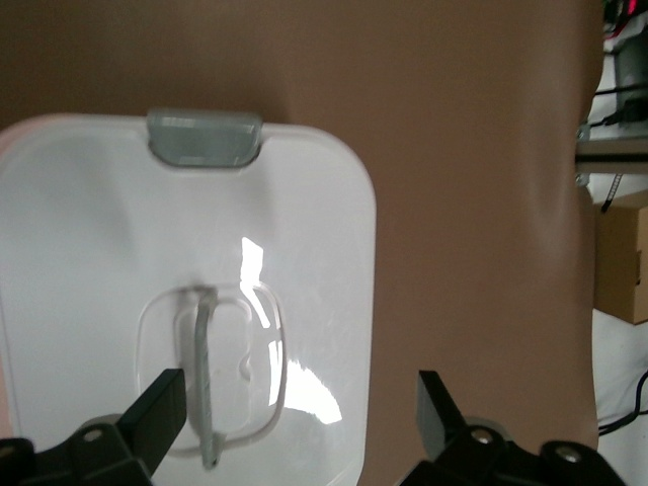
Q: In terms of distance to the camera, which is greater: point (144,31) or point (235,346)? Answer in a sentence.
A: Out of point (144,31) and point (235,346), the one further from the camera is point (144,31).
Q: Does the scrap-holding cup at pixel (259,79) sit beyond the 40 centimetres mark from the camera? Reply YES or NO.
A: I can't tell, because I don't see any scrap-holding cup.
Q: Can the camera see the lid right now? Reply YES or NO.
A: YES
